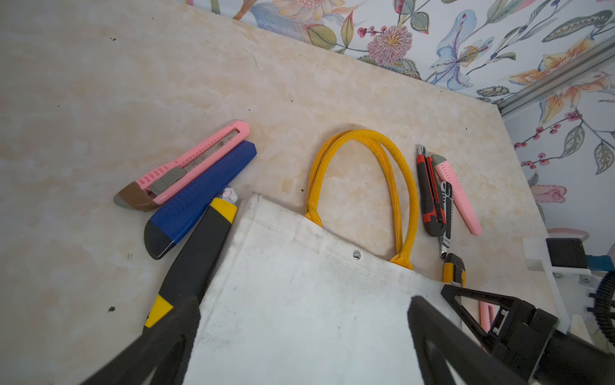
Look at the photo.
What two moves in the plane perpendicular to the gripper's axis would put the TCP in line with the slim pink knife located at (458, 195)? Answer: To line the gripper up with the slim pink knife located at (458, 195) in its own frame, it should move 28.7 cm to the right and 10.6 cm down.
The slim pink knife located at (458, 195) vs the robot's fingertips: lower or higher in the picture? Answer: In the picture, the slim pink knife located at (458, 195) appears higher than the robot's fingertips.
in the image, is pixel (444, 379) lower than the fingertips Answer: Yes.
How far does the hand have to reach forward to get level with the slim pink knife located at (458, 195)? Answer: It's 28.9 cm.
